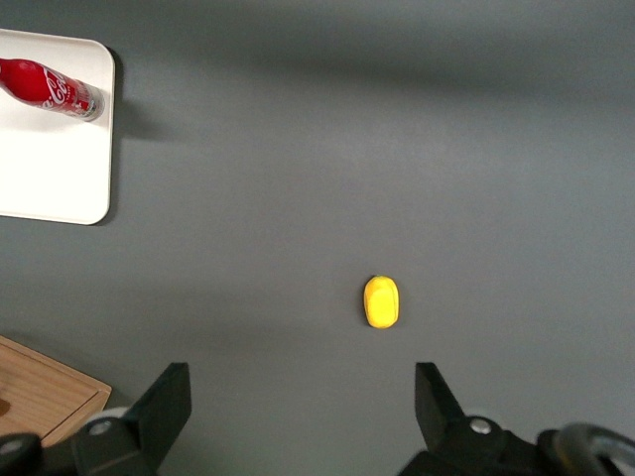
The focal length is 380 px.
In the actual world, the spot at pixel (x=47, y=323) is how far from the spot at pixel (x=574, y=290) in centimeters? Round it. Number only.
83
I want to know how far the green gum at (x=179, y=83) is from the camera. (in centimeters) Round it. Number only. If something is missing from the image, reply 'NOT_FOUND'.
NOT_FOUND
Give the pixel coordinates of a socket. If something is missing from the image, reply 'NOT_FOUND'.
NOT_FOUND
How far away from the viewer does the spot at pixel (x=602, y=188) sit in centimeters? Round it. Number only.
58
